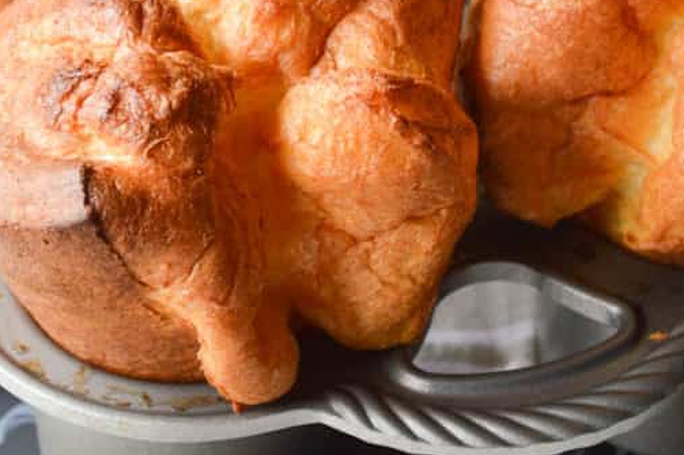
(1) So how far is the pan handle at (528, 376) from the golden baked bread at (223, 137)? No need to be exact.
Solution: Approx. 3 inches
